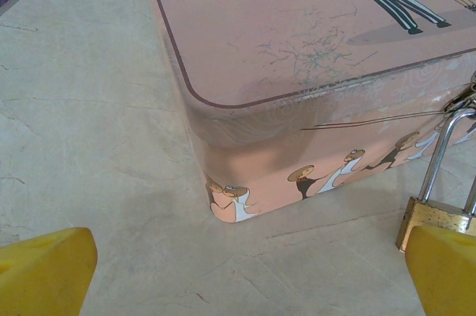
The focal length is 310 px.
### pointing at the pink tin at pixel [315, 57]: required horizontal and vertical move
0.023 m right and 0.047 m up, roughly.

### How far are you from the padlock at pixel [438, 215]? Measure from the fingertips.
Something like 0.097 m.

